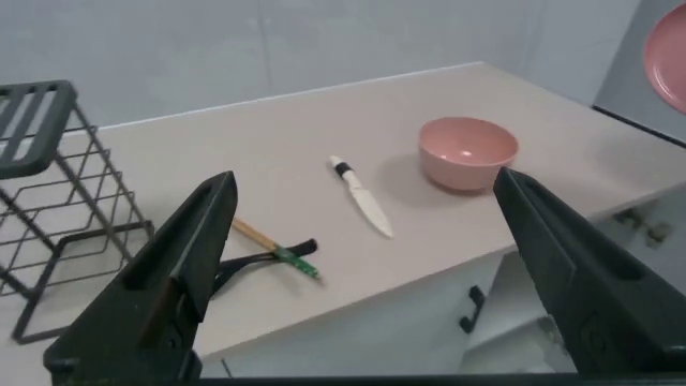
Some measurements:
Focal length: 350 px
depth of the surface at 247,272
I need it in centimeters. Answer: 41.9
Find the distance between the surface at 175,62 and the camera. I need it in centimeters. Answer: 70.6
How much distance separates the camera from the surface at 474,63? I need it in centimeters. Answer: 99.4
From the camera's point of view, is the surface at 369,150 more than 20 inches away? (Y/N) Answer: Y
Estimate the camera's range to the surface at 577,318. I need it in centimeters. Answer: 8.2
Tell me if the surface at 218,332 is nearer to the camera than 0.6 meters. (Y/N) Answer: Y
